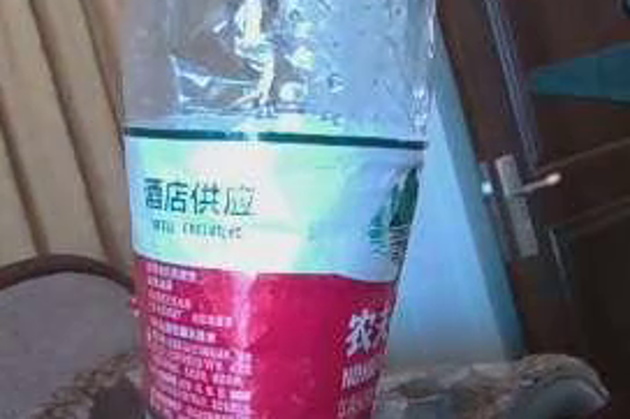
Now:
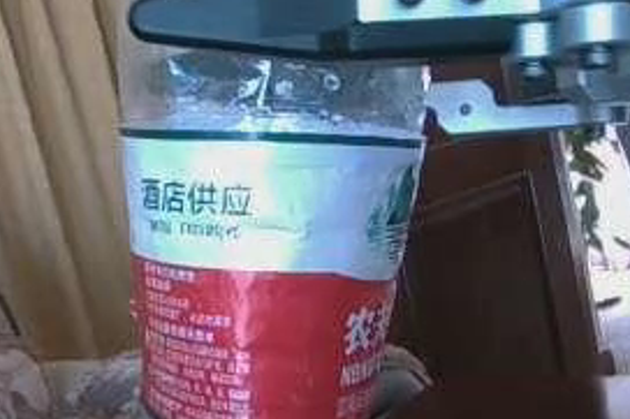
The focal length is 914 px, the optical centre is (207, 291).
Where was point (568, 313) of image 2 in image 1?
out of view
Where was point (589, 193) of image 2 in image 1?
out of view
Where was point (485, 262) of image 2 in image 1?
out of view
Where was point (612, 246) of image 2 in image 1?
out of view
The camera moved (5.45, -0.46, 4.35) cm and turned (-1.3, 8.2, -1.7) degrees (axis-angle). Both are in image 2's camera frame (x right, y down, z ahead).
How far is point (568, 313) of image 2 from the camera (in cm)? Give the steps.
In image 1: out of view, so can't triangulate
Depth ~ 255.1 cm
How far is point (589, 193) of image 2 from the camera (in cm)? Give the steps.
In image 1: out of view, so can't triangulate
Depth ~ 346.9 cm
